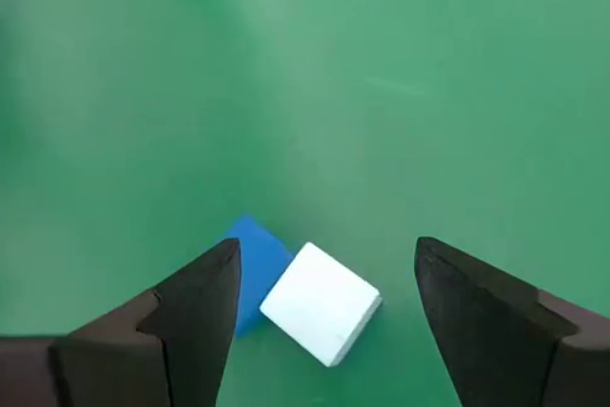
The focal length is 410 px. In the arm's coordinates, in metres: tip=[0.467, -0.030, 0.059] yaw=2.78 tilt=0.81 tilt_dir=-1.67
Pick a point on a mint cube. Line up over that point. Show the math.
Mint cube: at (321, 304)
Going straight down, the gripper lands at: (341, 275)
Gap right in the image ≈ -0.007 m
Gap up in the image ≈ -0.009 m
Image right, in the arm's axes = (cos(yaw), sin(yaw)) = (cos(2.78), sin(2.78)) = (-0.935, 0.354)
Image up, in the arm's axes = (-sin(yaw), cos(yaw)) = (-0.354, -0.935)
Move = gap right × image right + gap up × image up = -0.007 × (-0.935, 0.354) + (-0.009) × (-0.354, -0.935) = (0.010, 0.006) m
Target = tip + move = (0.467, -0.030) + (0.010, 0.006) = (0.477, -0.024) m
Distance to move = √(0.010² + 0.006²) = 0.012 m
Lined up before moving (within 0.02 m)? 0.012 < 0.02, so yes
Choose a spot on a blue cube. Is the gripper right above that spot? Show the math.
Blue cube: at (250, 289)
Going straight down, the gripper lands at: (341, 275)
Gap right in the image ≈ -0.036 m
Gap up in the image ≈ -0.002 m
Image right, in the arm's axes = (cos(yaw), sin(yaw)) = (cos(2.78), sin(2.78)) = (-0.935, 0.354)
Image up, in the arm's axes = (-sin(yaw), cos(yaw)) = (-0.354, -0.935)
Move = gap right × image right + gap up × image up = -0.036 × (-0.935, 0.354) + (-0.002) × (-0.354, -0.935) = (0.034, -0.011) m
Target = tip + move = (0.467, -0.030) + (0.034, -0.011) = (0.501, -0.041) m
Distance to move = √(0.034² + (-0.011)²) = 0.036 m
Lined up (within 0.02 m)? 0.036 ≥ 0.02, so no
